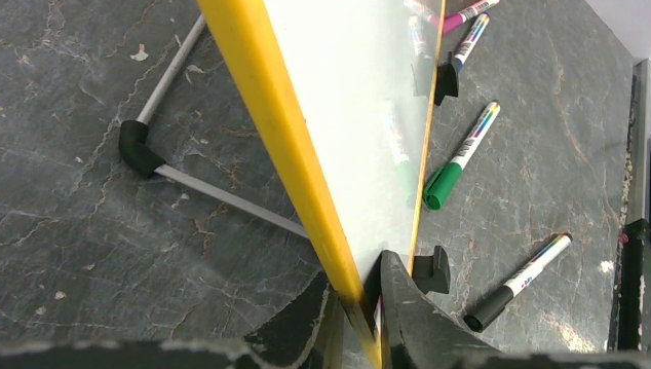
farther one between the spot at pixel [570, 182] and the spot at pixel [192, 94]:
The spot at pixel [570, 182].
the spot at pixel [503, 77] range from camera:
15.6 inches.
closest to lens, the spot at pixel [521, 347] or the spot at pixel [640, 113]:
The spot at pixel [521, 347].
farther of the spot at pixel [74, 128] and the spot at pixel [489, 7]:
The spot at pixel [489, 7].
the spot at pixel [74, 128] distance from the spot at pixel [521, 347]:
10.5 inches.
